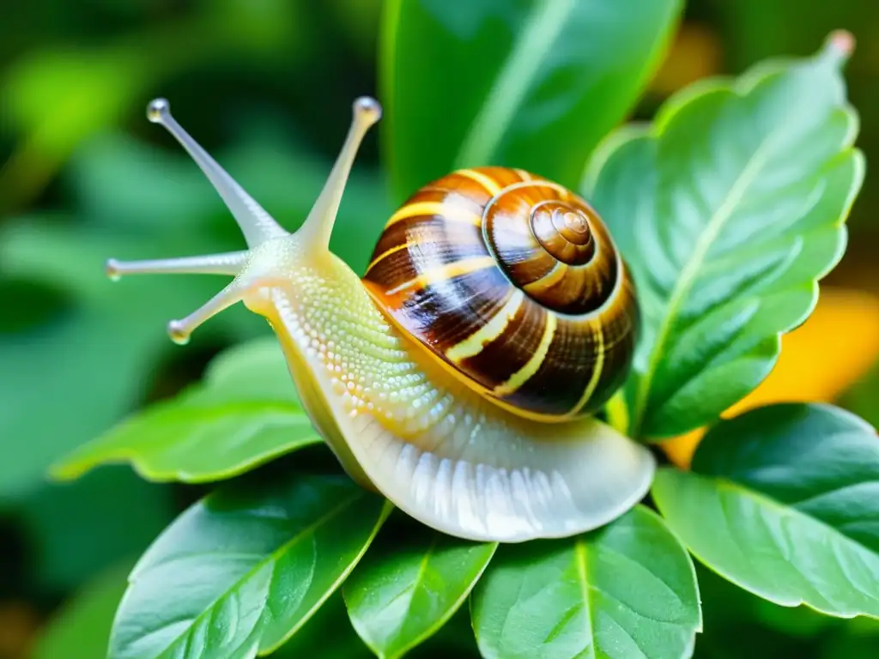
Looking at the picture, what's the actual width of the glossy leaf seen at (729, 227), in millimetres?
23 millimetres.
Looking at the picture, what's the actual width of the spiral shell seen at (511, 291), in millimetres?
23 millimetres.
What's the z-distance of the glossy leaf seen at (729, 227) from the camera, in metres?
0.11 metres.
